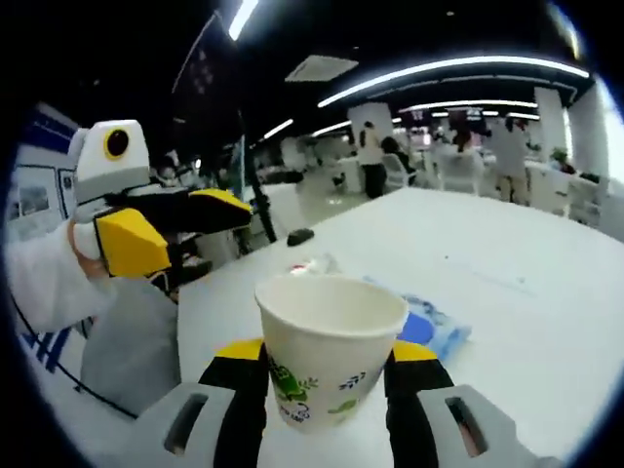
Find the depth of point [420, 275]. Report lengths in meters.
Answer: 0.391 meters
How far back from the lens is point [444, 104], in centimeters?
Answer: 332.1 centimeters
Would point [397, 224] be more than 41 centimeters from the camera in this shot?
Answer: yes
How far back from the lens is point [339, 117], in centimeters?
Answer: 418.0 centimeters
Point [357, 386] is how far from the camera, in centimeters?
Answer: 6.8 centimeters
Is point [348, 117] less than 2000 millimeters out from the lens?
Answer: no
